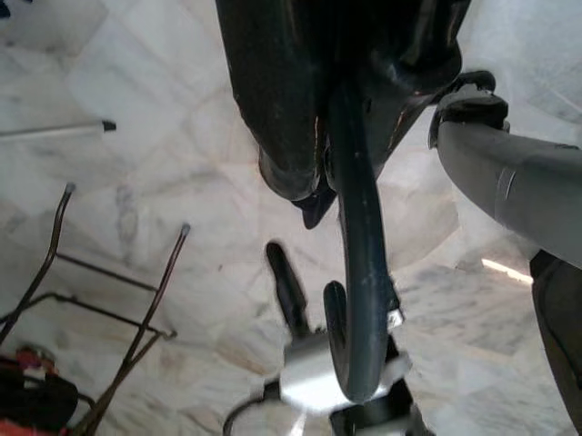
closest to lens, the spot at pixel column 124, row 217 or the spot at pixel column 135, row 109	The spot at pixel column 135, row 109.
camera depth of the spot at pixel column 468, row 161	35 cm.
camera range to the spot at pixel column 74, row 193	115 cm.
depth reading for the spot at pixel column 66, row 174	112 cm.
